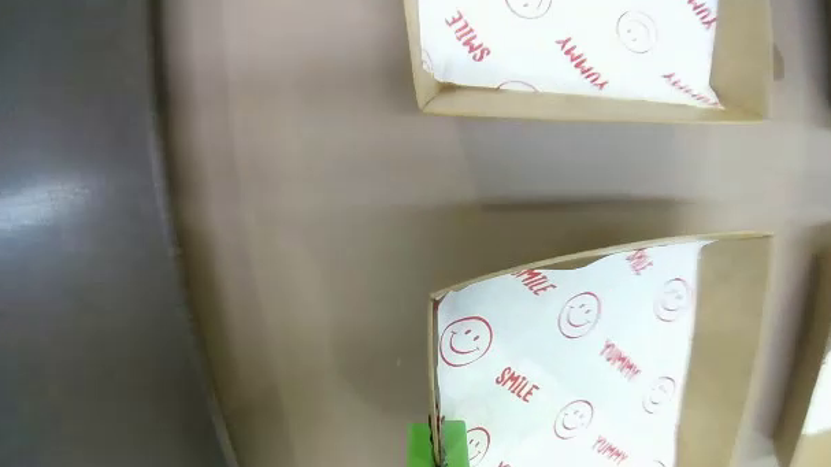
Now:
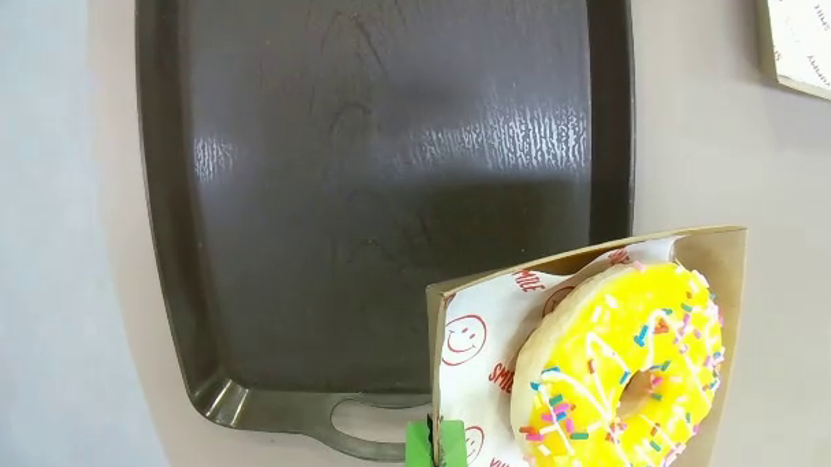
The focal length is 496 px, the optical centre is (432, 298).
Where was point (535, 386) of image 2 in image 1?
moved
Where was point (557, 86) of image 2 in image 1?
[122, 177]
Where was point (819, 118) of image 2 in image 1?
[578, 143]
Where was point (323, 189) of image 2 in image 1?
out of view
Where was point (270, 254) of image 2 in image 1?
out of view
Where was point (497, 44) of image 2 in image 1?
[64, 137]
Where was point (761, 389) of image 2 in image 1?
out of view
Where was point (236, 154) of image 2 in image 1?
out of view
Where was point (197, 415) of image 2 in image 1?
out of view
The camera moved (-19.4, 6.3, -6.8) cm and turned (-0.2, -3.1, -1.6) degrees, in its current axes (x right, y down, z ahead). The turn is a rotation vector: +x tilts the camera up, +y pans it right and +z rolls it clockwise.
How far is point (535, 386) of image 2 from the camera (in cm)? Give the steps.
Same point in image 1: it moved, so can't triangulate
Estimated depth: about 14.0 cm
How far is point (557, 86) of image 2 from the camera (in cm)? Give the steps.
Same point in image 1: (122, 177)
Lens distortion: too large to triangulate
Estimated depth: about 25.7 cm
